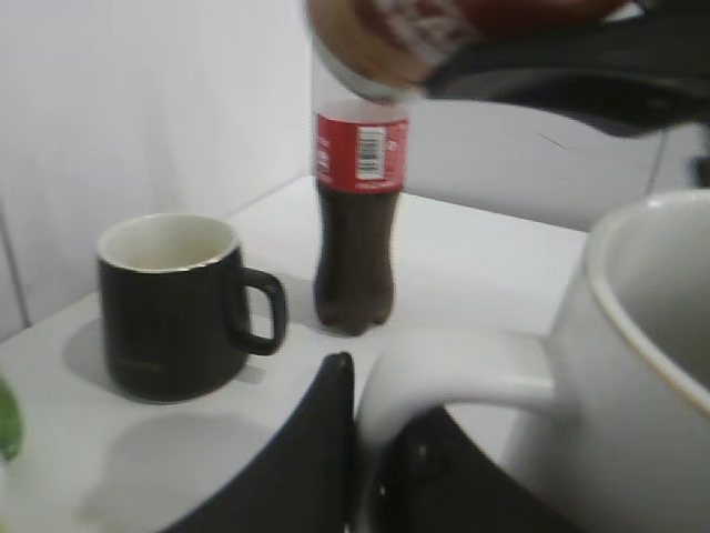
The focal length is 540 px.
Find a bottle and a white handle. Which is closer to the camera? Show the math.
Bottle: pixel (361, 138), depth ≈ 33.6 cm
White handle: pixel (435, 369), depth ≈ 8.1 cm
Comparison: 8.1 < 33.6
Answer: white handle
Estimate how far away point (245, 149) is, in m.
0.58
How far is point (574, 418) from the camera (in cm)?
7.8
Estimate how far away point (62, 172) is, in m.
0.39
